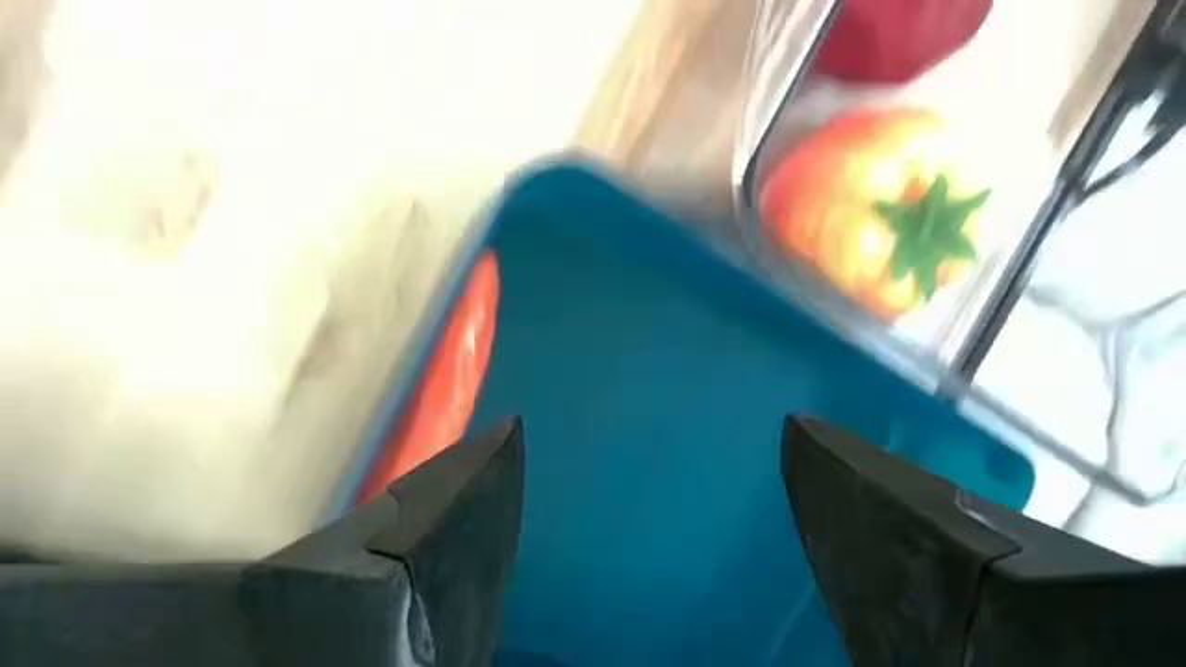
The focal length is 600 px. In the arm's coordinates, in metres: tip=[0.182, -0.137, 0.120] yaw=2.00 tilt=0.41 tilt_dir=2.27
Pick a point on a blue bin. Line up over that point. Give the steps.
Blue bin: at (660, 358)
Where the gripper would land: (494, 315)
Offset right in the image ≈ 0.070 m
Offset up in the image ≈ -0.023 m
Image right, in the arm's axes = (cos(yaw), sin(yaw)) = (cos(2.00), sin(2.00)) = (-0.416, 0.909)
Image up, in the arm's axes = (-sin(yaw), cos(yaw)) = (-0.909, -0.416)
Move = offset right * image right + offset up * image up = 0.070 * (-0.416, 0.909) + (-0.023) * (-0.909, -0.416) = (-0.008, 0.073) m
Target = tip + move = (0.182, -0.137) + (-0.008, 0.073) = (0.174, -0.064) m
Length of the move = sqrt((-0.008)^2 + 0.073^2) = 0.073 m
Lined up already (within 0.02 m)? 0.073 >= 0.02, so no
